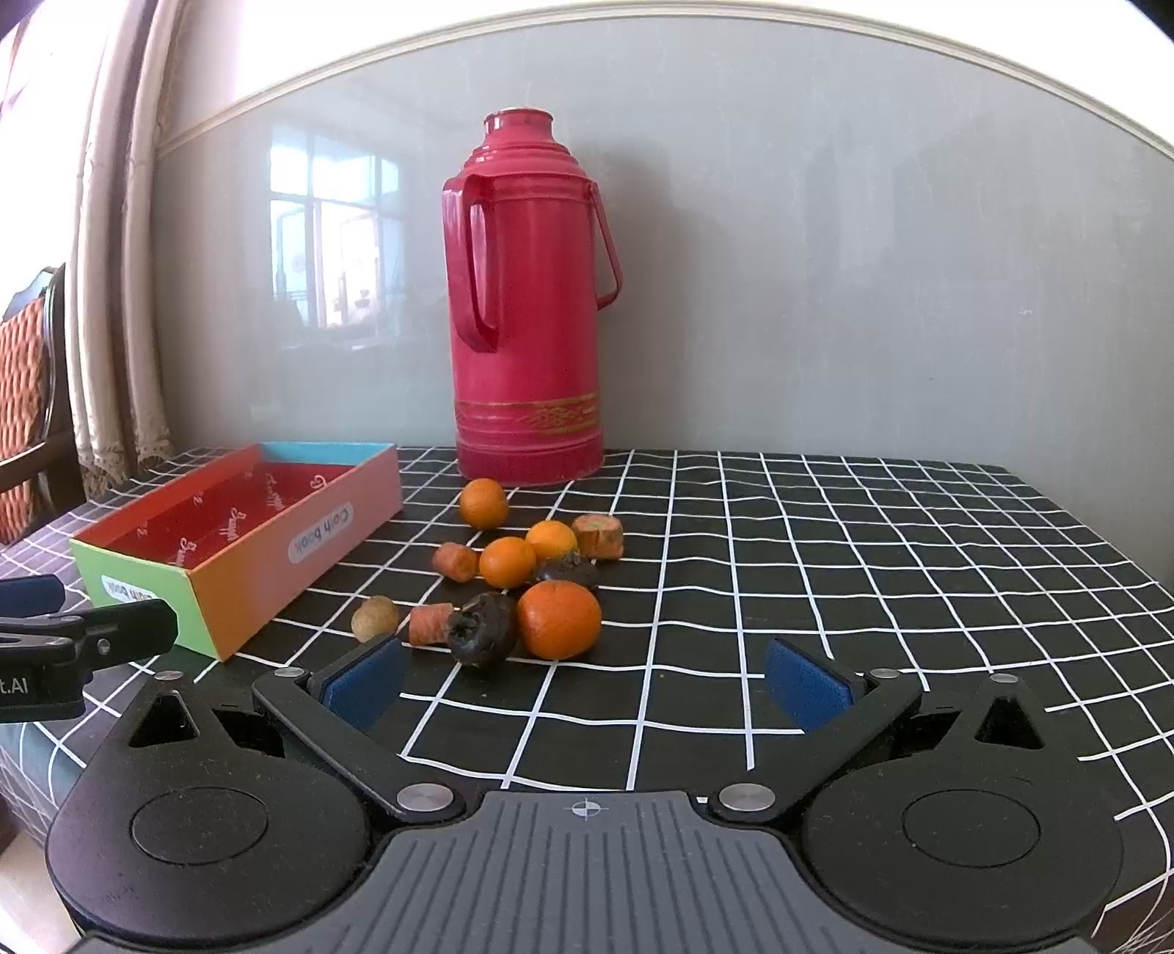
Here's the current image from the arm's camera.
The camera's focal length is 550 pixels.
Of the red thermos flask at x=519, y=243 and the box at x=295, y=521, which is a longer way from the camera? My answer is the red thermos flask.
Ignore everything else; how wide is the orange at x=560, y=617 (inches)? 1.6 in
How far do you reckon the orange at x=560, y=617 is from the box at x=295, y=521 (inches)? I get 7.2 in.
